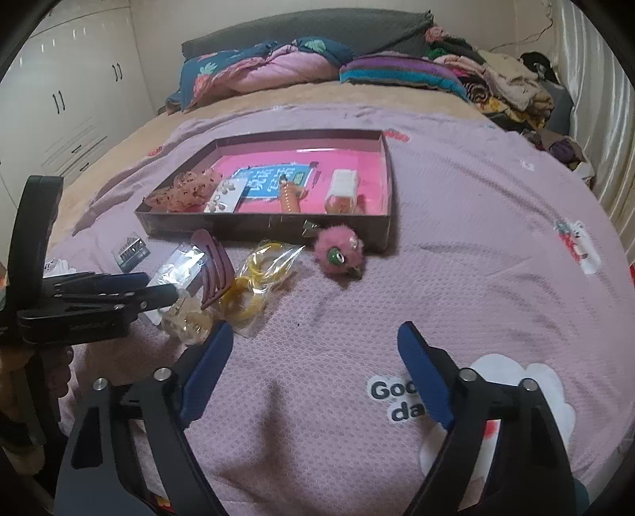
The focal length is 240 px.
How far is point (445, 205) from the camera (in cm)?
24.1
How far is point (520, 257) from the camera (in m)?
0.18
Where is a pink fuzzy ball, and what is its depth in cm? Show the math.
Position in the image: (340, 237)
Edges: (314, 254), (363, 245)
Apparent span = √((363 - 314)² + (254 - 245)²) = 50 px
Physical span ≈ 3.9 cm
Depth = focal length × physical span / apparent span = 240 × 3.9 / 50 = 18.7 cm
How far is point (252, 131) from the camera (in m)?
0.46
